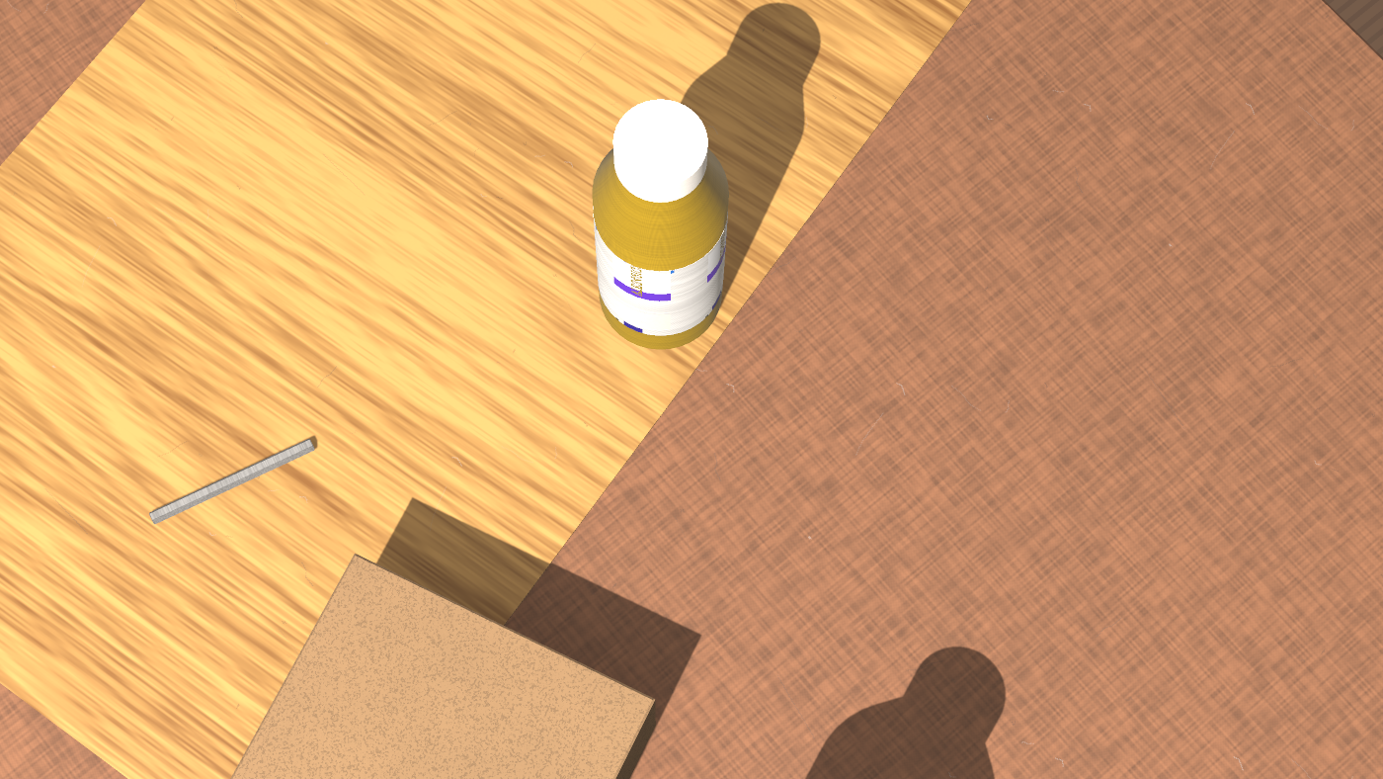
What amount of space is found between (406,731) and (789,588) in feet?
0.492

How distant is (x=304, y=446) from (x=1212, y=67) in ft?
1.220

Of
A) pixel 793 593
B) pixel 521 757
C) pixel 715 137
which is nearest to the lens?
pixel 521 757

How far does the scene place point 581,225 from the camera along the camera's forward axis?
2.855 feet

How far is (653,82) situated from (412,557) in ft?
0.671

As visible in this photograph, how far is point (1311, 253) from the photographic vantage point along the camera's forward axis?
2.859 ft

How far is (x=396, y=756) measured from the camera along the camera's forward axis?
0.757m

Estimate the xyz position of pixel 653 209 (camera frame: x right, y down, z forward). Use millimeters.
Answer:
(-12, -58, 752)

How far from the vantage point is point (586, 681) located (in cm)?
76.5

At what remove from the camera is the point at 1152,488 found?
0.841 metres

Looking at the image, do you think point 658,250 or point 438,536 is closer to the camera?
point 658,250

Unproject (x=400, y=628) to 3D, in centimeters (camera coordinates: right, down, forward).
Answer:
(-9.6, 7.9, 77.0)

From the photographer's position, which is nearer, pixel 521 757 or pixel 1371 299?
pixel 521 757

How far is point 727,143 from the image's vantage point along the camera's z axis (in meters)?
0.882

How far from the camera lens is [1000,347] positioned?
85.8cm

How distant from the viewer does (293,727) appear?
0.760 meters

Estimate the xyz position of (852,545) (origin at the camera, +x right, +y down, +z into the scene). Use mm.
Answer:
(57, 55, 833)

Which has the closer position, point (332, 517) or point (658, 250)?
point (658, 250)

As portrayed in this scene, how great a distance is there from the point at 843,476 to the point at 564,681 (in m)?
0.138

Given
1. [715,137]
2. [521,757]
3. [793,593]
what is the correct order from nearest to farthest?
1. [521,757]
2. [793,593]
3. [715,137]

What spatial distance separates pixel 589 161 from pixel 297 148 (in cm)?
11.0

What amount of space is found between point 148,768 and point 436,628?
119 millimetres

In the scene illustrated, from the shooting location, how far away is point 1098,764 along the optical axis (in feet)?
2.655
